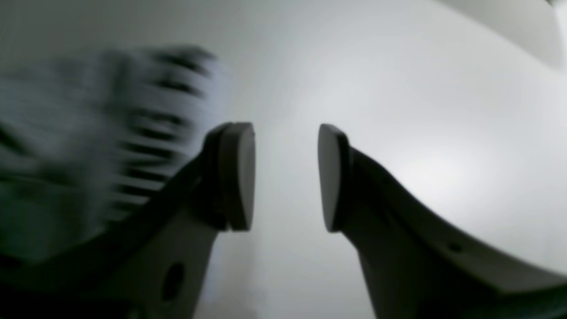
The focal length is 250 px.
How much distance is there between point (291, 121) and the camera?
0.881 feet

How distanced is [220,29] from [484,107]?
37.1cm

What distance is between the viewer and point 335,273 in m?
0.25

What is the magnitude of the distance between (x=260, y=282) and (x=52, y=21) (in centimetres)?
30.4

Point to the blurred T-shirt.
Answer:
(106,128)

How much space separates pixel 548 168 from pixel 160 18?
1.820 feet

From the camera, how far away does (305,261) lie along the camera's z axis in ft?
0.79

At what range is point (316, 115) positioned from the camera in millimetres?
278

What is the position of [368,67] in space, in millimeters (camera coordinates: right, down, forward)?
(106, -115, 312)

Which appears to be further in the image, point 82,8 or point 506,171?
point 506,171

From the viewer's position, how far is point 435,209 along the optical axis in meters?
0.29

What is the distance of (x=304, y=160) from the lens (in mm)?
263

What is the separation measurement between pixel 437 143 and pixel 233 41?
0.903 ft

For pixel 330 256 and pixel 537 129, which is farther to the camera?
pixel 537 129

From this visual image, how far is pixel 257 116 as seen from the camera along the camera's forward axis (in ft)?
0.85

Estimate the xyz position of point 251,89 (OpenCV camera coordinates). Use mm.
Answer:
(-33, -73, 264)

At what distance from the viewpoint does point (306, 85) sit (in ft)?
0.93
